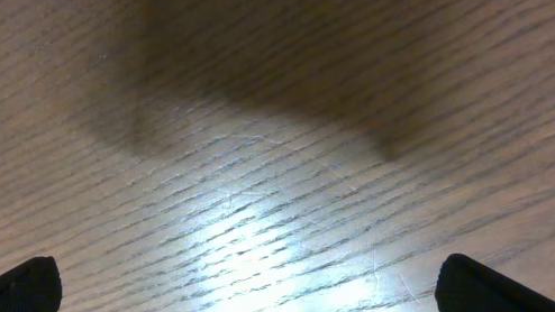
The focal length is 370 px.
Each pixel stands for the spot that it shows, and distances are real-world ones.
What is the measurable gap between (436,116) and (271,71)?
0.06m

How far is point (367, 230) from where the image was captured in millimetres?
136

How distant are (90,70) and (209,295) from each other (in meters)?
0.10

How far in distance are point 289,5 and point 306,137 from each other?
0.04m

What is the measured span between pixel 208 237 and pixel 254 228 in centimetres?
1.8

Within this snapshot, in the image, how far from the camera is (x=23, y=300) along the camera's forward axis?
7.4 centimetres

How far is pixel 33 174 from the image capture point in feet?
0.45

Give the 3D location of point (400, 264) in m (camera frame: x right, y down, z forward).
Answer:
(0.045, 0.040, 0.139)

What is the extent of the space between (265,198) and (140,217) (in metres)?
0.05

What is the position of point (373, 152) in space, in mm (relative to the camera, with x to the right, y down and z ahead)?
(33, -1, 128)

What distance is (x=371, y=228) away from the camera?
0.444 ft

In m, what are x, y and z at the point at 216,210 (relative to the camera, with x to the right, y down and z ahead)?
(-0.023, 0.020, 0.136)

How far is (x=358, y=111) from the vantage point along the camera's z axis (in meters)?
0.12

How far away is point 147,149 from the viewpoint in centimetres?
13.1

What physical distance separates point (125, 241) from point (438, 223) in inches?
4.66

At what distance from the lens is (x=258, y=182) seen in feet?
0.43

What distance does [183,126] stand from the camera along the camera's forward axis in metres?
0.13

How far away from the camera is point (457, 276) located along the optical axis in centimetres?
8.7
